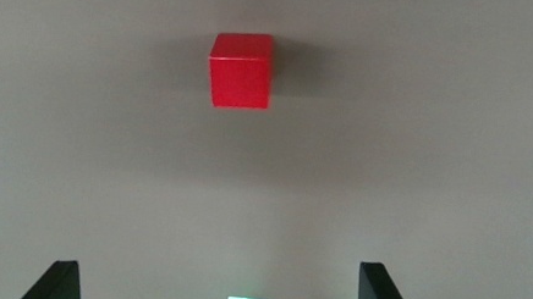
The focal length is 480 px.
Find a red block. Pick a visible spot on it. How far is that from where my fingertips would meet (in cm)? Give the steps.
Where the fingertips would meet: at (221, 273), depth: about 16.4 cm
Red block: at (240, 57), depth: about 37.7 cm
Forward = object depth - fingertip depth = 37.7 - 16.4 = 21.3 cm
Right of the fingertips: about 0.2 cm
Down from the fingertips: about -9.1 cm
Straight-line distance = sqrt(forward^2 + right^2 + down^2) = sqrt(21.3^2 + 0.2^2 + (-9.1)^2) = 23.2 cm
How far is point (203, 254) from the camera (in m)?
0.563
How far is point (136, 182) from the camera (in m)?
0.514
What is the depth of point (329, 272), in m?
0.560
